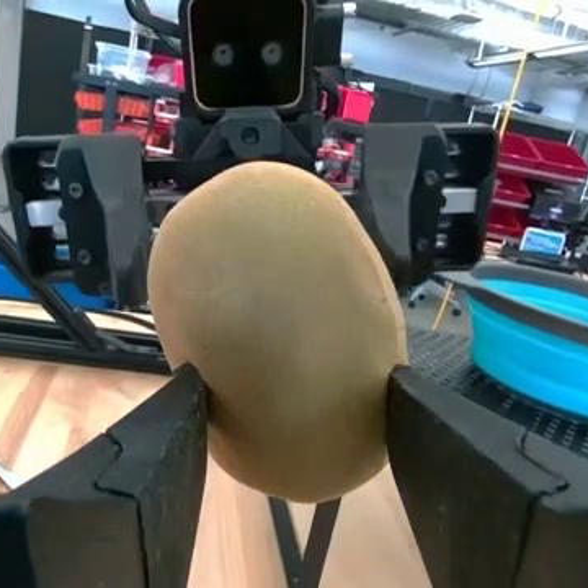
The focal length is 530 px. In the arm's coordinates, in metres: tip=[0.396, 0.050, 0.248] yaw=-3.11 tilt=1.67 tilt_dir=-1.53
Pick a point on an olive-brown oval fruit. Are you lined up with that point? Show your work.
Olive-brown oval fruit: at (275, 327)
Spot straight below the gripper: (291, 386)
Gap right in the picture ≈ -0.006 m
Gap up in the picture ≈ -0.010 m (measured in the arm's xy plane; from this camera angle, the point appears above the landing spot)
Picture right, in the arm's axes = (cos(yaw), sin(yaw)) = (cos(-3.11), sin(-3.11)) = (-1.000, -0.032)
Picture up, in the arm's axes = (-sin(yaw), cos(yaw)) = (0.032, -1.000)
Move = gap right × picture right + gap up × picture up = -0.006 × (-1.000, -0.032) + (-0.010) × (0.032, -1.000) = (0.006, 0.010) m
Target = tip + move = (0.396, 0.050) + (0.006, 0.010) = (0.402, 0.060) m
Distance to move = √(0.006² + 0.010²) = 0.012 m
Lined up (within 0.02 m)? 0.012 < 0.02, so yes
